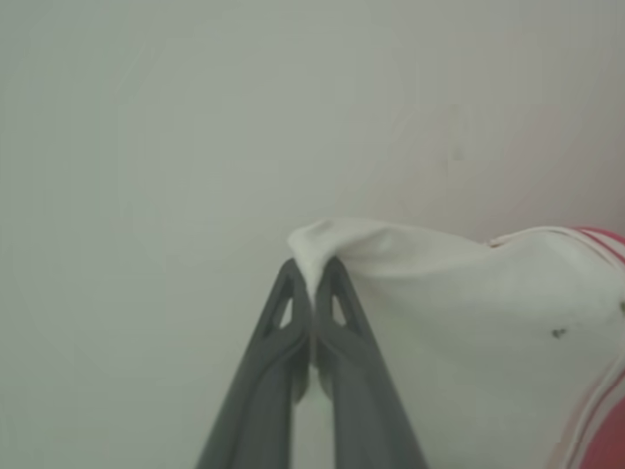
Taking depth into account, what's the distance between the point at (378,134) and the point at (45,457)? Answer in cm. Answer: 37.8
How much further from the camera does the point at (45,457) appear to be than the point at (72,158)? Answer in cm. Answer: 8.6
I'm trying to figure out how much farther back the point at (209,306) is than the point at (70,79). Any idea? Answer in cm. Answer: 6.2
